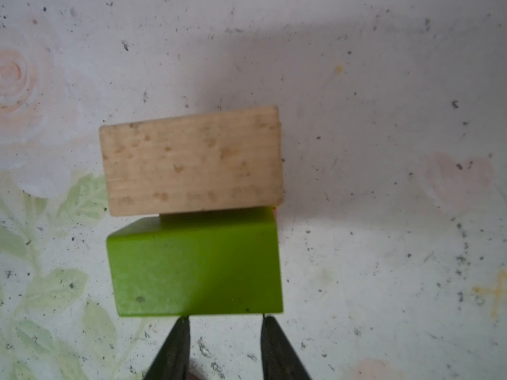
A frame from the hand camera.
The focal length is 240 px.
> Can u tell how long the tan brick located at x=192, y=161 is
A. 2.9 centimeters B. 5.9 centimeters C. 2.0 centimeters D. 4.1 centimeters
B. 5.9 centimeters
> Please give distance of the lime-green brick located at x=192, y=266 from the tan brick located at x=192, y=161.
A. 4.8 centimeters B. 7.0 centimeters C. 3.3 centimeters D. 10.3 centimeters
C. 3.3 centimeters
> What's the depth of the lime-green brick located at x=192, y=266 in this frame?
A. 8.2 centimeters B. 17.7 centimeters
A. 8.2 centimeters
